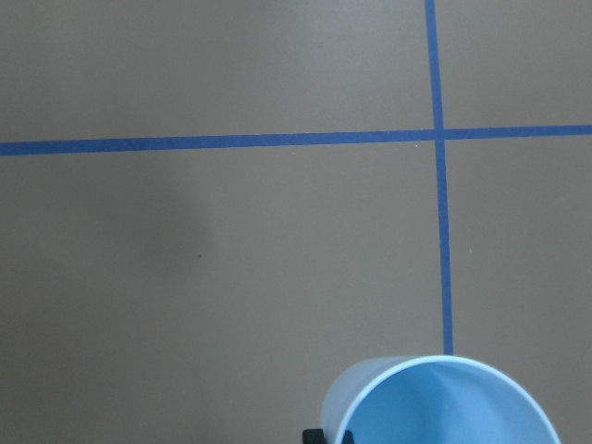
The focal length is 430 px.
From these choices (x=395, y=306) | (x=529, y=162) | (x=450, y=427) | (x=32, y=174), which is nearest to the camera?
(x=450, y=427)

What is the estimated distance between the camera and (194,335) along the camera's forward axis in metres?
0.36

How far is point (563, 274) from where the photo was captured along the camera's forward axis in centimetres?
45.0

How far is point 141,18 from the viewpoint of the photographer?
13.52 inches

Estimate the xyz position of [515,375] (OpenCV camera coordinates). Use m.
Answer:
(0.226, 0.155, 0.440)

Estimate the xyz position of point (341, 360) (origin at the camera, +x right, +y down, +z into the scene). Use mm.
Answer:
(42, 126, 397)

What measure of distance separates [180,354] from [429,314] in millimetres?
234

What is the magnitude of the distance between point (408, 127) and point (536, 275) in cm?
20.7

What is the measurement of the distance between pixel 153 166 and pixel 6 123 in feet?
0.36

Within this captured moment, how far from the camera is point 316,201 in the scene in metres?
0.38

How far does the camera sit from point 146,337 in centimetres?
35.5

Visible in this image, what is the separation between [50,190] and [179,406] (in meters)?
0.21

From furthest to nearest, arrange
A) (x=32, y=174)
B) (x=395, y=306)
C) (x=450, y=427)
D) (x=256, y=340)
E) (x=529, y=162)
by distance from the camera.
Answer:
(x=529, y=162), (x=395, y=306), (x=256, y=340), (x=32, y=174), (x=450, y=427)

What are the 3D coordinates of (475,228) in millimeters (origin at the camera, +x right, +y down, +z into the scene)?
(177, 4, 423)

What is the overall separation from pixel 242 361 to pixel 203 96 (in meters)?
0.23

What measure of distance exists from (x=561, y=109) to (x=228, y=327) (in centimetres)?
39.7

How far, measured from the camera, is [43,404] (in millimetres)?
339

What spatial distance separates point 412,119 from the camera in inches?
15.81

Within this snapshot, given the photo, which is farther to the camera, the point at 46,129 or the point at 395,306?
the point at 395,306

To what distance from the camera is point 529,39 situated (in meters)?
0.43

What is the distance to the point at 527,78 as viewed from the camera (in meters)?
0.43

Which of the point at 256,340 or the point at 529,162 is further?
the point at 529,162
